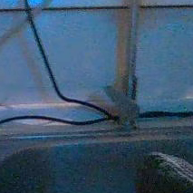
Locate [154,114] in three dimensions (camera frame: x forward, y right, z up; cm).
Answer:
(69.9, 10.3, -3.4)

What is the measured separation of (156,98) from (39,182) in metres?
0.276

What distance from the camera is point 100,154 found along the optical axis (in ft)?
1.932

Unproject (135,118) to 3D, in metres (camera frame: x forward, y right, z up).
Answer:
(0.623, 0.061, -0.036)

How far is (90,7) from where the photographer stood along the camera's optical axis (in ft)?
2.027

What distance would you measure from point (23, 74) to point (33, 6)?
11.2 cm

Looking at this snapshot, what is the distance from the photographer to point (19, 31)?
1.973 ft

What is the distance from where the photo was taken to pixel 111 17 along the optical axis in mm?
634

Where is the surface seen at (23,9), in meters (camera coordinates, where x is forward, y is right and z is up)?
(0.588, -0.116, 0.138)

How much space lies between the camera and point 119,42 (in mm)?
647

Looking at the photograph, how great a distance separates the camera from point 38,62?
62.3cm

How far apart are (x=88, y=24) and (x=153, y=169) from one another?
0.549 metres

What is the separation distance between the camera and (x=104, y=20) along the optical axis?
24.88 inches

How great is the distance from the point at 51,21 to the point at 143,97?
0.219 meters

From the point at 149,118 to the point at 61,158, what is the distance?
0.201 metres

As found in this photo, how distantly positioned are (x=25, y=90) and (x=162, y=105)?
25.2cm

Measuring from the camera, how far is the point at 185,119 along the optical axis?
699mm

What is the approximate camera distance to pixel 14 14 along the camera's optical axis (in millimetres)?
593
